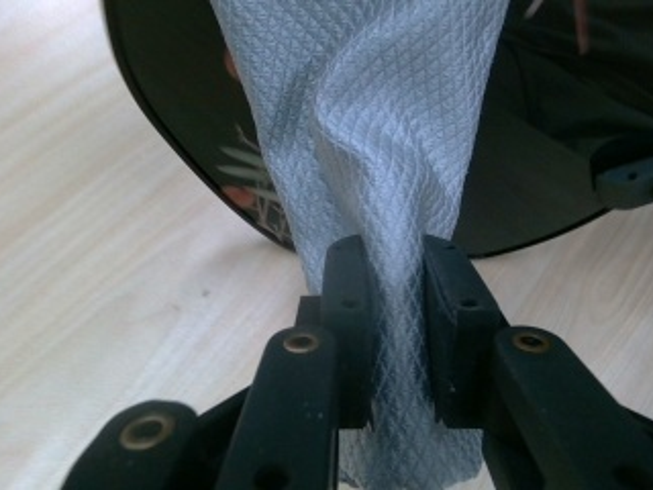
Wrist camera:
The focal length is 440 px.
Question: Looking at this photo, what's the depth of the cloth @ (376, 143)?
Answer: 8.9 centimeters

Question: In this picture, how far from the camera is point (294, 96)?
Answer: 9.6 centimeters

Question: Point (74, 137): how much farther than point (172, 68)?
Answer: 11.1 centimeters

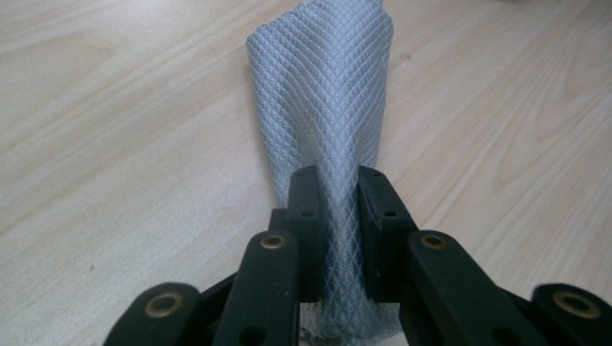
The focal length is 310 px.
Question: Looking at this photo, what's the depth of the cloth @ (325, 94)?
Answer: 9.8 centimeters

Question: In this picture, how far from the camera is point (410, 211)?
Answer: 13.9 centimeters

Question: Point (182, 58): how much farther than point (19, 300)?
Answer: 4.5 centimeters

